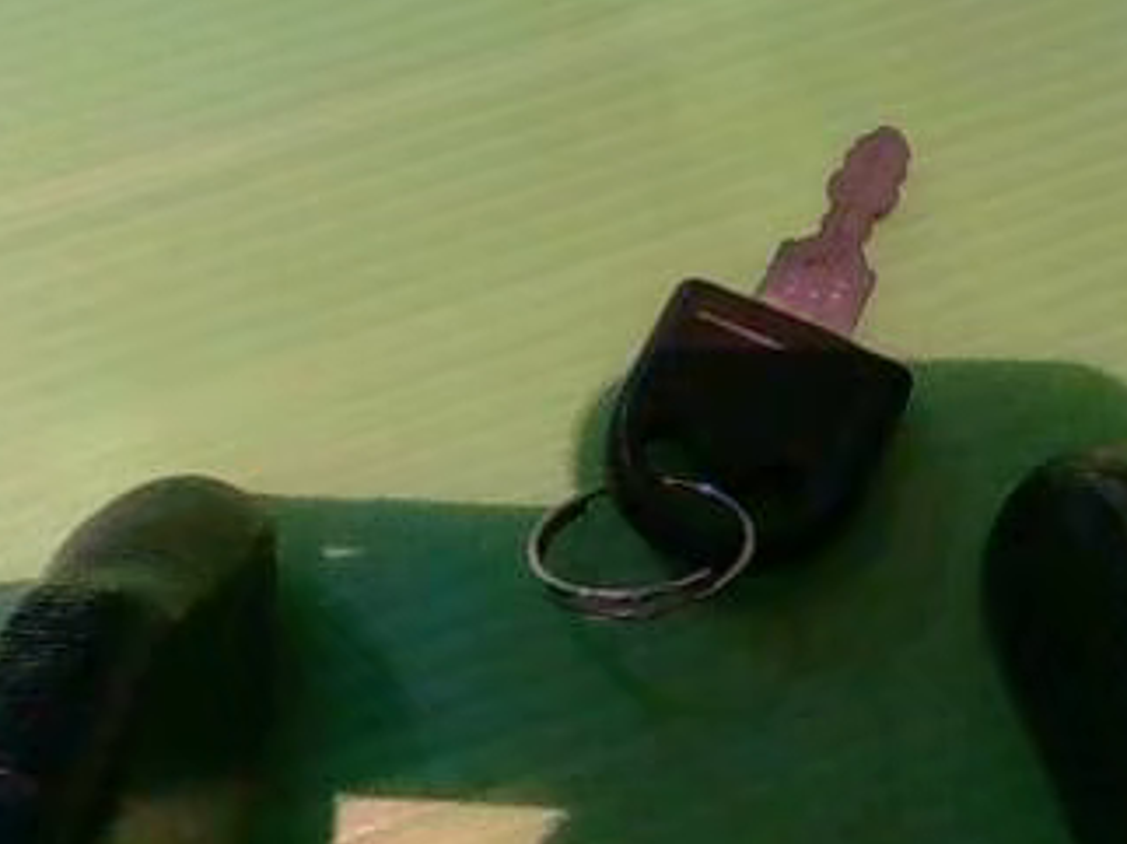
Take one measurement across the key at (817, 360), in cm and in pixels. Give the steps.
Physical span ≈ 2.0 cm
Opposite edges: (680, 291), (905, 404)
Span in the image = sqrt((905 - 680)^2 + (404 - 291)^2) = 252 px
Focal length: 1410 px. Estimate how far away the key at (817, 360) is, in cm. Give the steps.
Distance = focal length * physical span / span in the image = 1410 * 2.0 / 252 = 11.2 cm
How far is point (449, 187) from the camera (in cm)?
12.3
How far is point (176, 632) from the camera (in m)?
0.079
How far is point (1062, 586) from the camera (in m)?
0.093
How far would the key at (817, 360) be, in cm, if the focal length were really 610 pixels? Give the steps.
Distance = focal length * physical span / span in the image = 610 * 2.0 / 252 = 4.8 cm
